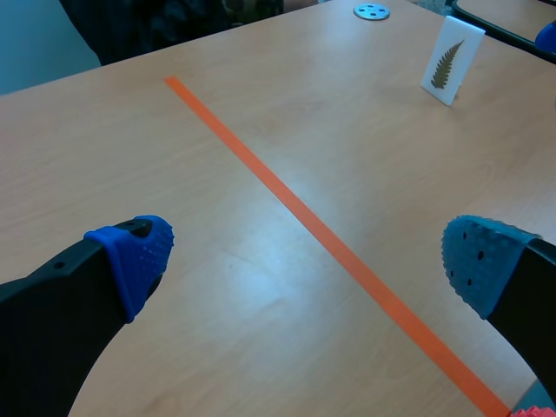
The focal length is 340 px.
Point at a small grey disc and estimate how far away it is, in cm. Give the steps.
Pixel: (373, 13)
Edges: (354, 11), (389, 11)
Apparent span = 389 - 354 = 35 px
Actual span: about 7.3 cm
Depth = focal length * actual span / apparent span = 340 * 7.3 / 35 = 70.9 cm
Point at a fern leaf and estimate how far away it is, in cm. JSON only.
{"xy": [439, 82], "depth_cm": 49.3}
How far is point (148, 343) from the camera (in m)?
0.289
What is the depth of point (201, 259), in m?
0.338
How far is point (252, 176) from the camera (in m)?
0.407
